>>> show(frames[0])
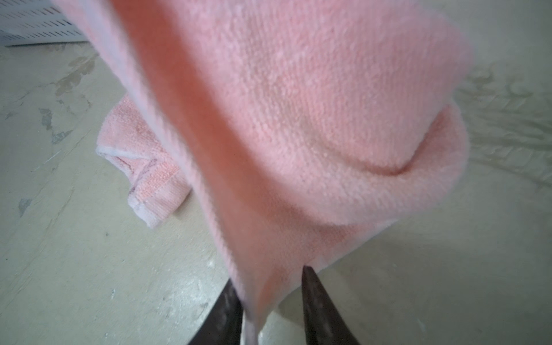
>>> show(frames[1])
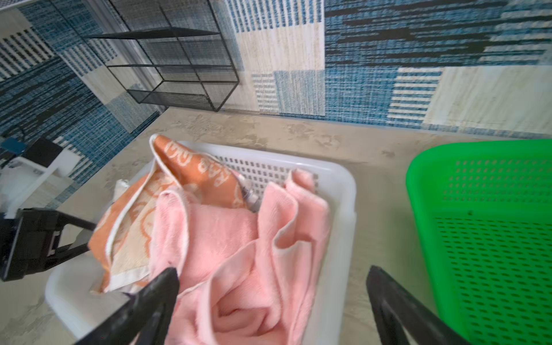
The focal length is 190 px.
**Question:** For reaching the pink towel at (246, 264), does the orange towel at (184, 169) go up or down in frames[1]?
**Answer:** down

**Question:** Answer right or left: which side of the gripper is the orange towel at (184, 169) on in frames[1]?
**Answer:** left

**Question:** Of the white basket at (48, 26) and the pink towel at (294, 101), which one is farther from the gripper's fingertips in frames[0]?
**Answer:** white basket

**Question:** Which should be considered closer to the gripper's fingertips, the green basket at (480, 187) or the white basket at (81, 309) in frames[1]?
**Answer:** white basket

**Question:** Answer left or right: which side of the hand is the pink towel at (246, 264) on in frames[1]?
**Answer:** left

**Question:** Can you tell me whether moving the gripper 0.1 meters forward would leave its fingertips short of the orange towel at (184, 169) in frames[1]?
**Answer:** Yes.

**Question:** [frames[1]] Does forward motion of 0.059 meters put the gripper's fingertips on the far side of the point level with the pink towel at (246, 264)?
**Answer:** No.

